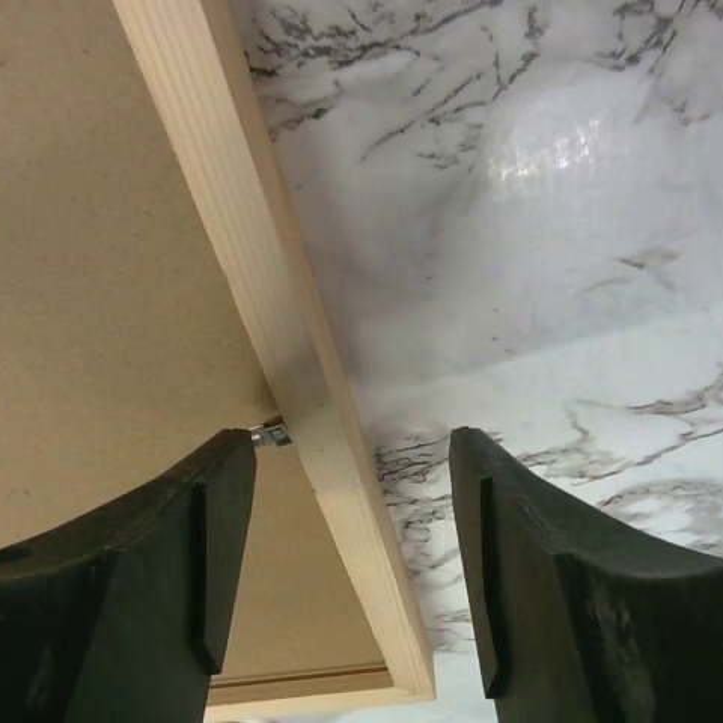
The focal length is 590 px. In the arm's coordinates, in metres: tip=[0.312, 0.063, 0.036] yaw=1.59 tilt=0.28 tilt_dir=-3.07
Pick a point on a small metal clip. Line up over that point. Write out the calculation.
Small metal clip: at (270, 433)
Spot straight below the gripper: (353, 420)
Offset right in the picture ≈ -0.024 m
Offset up in the picture ≈ -0.013 m
Picture right, in the arm's axes = (cos(yaw), sin(yaw)) = (cos(1.59), sin(1.59)) = (-0.019, 1.000)
Picture up, in the arm's axes = (-sin(yaw), cos(yaw)) = (-1.000, -0.019)
Move = offset right · picture right + offset up · picture up = -0.024 · (-0.019, 1.000) + (-0.013) · (-1.000, -0.019) = (0.013, -0.024) m
New position = tip + move = (0.312, 0.063) + (0.013, -0.024) = (0.325, 0.039) m
Length of the move = √(0.013² + (-0.024)²) = 0.027 m
Lined up before the move (within 0.02 m)? 0.027 ≥ 0.02, so no
